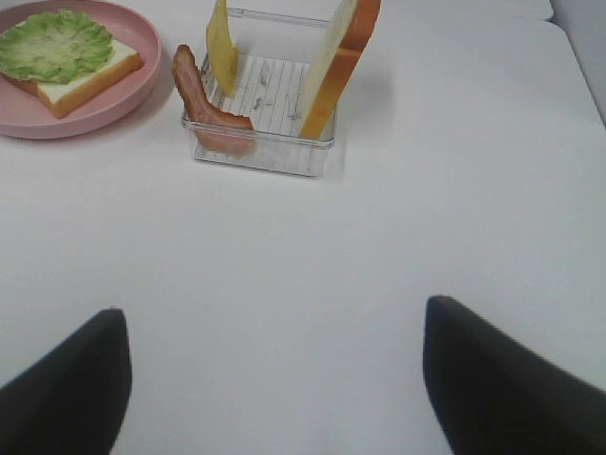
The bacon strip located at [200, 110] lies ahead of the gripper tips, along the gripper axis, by 35.1 cm.
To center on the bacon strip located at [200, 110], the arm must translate left.
